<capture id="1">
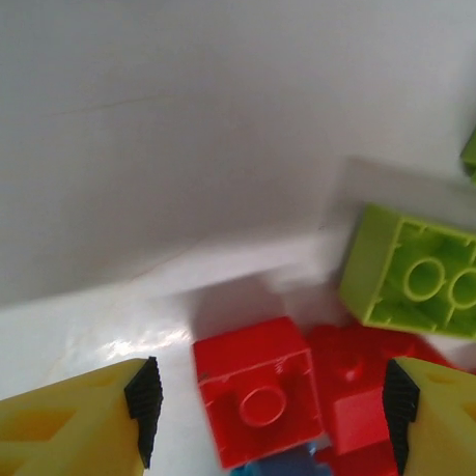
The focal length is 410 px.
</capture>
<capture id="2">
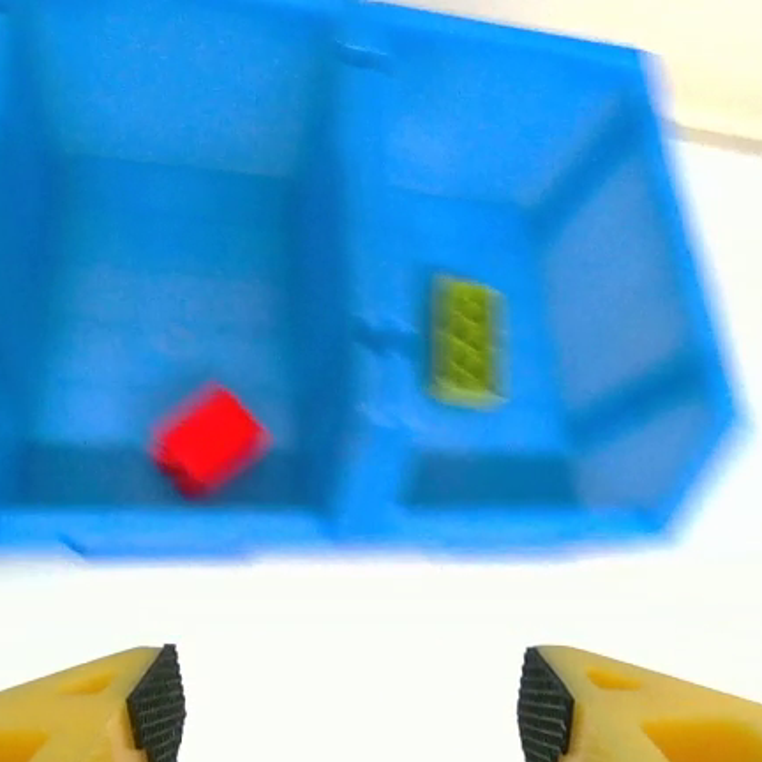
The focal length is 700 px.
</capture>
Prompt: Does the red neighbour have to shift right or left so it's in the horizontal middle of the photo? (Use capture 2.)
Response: Right

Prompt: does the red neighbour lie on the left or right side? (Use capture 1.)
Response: Right

